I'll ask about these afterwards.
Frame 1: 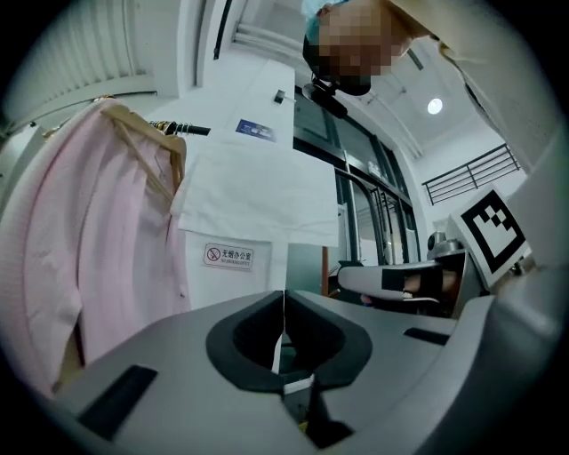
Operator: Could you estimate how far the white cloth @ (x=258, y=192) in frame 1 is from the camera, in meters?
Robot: 0.3 metres
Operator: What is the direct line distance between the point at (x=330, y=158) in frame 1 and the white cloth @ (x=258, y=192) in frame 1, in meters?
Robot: 1.7 metres
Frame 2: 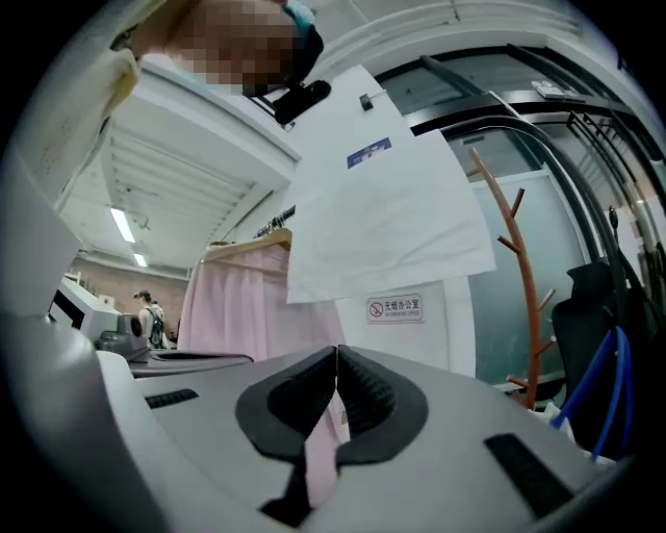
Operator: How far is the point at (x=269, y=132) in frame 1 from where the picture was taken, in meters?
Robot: 0.9 metres
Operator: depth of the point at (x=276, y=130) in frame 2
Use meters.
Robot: 1.1 metres
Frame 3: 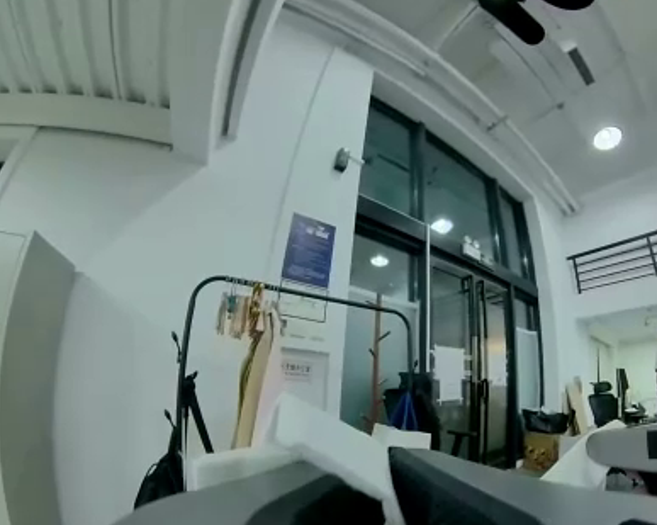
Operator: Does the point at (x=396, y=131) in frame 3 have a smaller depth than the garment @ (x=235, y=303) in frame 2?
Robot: No
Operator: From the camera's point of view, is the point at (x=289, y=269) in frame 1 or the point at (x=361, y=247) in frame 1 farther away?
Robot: The point at (x=361, y=247) in frame 1
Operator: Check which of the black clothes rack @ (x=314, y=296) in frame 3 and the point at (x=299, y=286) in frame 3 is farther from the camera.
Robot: The point at (x=299, y=286) in frame 3
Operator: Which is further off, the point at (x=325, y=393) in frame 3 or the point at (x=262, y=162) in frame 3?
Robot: The point at (x=262, y=162) in frame 3
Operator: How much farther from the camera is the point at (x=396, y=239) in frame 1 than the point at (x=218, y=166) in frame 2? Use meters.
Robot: 0.8 metres
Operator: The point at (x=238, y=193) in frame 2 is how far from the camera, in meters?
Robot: 1.7 metres
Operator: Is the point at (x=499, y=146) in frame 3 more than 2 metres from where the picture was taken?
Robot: Yes
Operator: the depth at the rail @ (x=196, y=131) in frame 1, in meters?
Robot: 0.3 metres
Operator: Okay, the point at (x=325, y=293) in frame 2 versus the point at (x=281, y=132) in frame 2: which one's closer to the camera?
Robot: The point at (x=325, y=293) in frame 2
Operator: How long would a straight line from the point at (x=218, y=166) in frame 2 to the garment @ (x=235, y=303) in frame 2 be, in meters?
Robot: 1.8 metres
